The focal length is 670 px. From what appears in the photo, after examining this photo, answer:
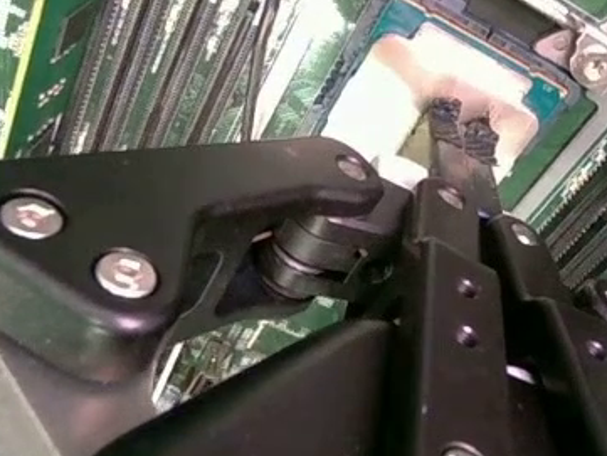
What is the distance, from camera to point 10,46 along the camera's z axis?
0.540 ft

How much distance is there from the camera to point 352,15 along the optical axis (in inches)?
5.67

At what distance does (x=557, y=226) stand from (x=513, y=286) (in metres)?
0.073

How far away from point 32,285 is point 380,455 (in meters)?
0.038

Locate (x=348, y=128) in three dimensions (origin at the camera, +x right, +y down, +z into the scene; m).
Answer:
(0.011, -0.023, 0.154)

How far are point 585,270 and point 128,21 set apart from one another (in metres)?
0.132

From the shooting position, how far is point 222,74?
0.517 ft

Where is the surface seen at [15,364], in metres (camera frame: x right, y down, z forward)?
(-0.029, 0.014, 0.072)

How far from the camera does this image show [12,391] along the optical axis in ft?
0.233

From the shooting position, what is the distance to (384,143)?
15.5cm

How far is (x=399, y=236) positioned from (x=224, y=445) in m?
0.057

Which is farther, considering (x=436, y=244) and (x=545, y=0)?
(x=545, y=0)

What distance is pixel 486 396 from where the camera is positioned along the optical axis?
7.2 centimetres

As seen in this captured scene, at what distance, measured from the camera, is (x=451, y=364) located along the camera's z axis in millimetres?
75

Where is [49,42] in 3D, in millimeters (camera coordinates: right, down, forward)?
(-48, -35, 133)

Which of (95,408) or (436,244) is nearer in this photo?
(95,408)

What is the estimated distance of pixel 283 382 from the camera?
0.239 feet

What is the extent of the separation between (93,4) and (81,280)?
0.093 meters

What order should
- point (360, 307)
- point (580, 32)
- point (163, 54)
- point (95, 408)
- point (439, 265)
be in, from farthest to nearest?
point (163, 54) → point (580, 32) → point (360, 307) → point (439, 265) → point (95, 408)

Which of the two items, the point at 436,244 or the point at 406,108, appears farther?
the point at 406,108

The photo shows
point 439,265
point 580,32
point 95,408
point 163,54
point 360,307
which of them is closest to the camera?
point 95,408

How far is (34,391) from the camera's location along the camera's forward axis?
7.1cm

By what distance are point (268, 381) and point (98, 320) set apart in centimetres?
1.8
